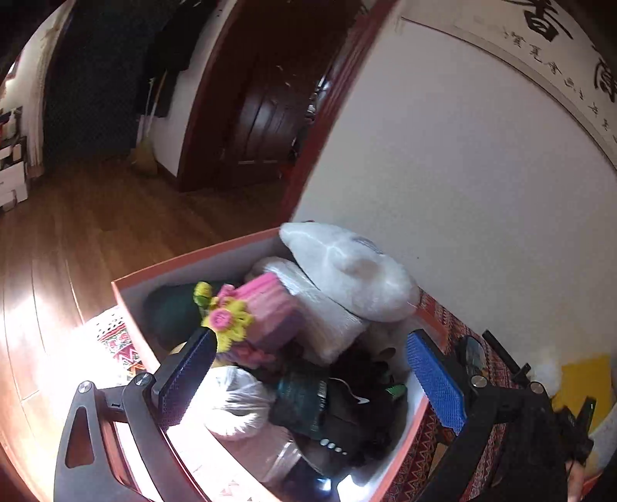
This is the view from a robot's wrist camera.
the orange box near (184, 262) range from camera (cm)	23
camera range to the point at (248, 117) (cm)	130
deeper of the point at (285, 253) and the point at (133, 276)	point at (285, 253)
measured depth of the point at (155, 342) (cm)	21
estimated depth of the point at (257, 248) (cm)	32
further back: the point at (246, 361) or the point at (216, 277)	point at (216, 277)
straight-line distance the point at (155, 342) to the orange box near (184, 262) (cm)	10
